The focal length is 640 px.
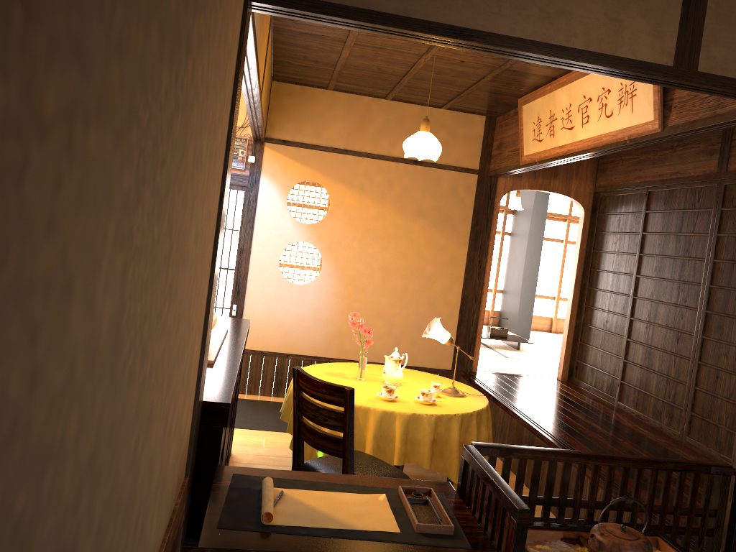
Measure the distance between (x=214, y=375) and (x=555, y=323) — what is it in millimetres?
9157

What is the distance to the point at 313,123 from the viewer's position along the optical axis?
20.2 ft

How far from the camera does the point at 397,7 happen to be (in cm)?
234

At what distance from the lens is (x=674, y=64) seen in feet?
8.23

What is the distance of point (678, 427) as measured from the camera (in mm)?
4908

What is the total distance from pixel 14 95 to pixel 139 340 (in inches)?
25.8

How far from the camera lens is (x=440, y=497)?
2271 mm

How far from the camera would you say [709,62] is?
254 cm

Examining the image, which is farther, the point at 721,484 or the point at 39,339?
the point at 721,484

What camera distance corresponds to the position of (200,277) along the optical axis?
1.89 m

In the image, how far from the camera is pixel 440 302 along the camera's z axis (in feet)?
21.1

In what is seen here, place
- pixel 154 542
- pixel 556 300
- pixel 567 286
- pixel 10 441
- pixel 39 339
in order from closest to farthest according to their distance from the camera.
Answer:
pixel 10 441
pixel 39 339
pixel 154 542
pixel 556 300
pixel 567 286

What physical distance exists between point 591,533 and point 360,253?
4.38 metres

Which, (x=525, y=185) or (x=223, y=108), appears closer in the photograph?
(x=223, y=108)

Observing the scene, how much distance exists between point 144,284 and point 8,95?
0.62 metres

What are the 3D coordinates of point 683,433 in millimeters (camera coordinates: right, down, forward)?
(2384, 1324, 4808)

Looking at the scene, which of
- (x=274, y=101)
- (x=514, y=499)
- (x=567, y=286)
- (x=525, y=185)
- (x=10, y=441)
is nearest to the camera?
(x=10, y=441)

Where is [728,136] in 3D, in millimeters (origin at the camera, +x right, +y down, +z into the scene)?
(2672, -900, 4723)

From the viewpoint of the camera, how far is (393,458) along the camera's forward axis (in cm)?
365

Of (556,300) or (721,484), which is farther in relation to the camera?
(556,300)

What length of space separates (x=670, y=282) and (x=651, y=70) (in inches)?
126

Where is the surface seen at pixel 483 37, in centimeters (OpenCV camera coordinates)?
(43, -82, 239)

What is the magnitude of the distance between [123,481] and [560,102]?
439 centimetres
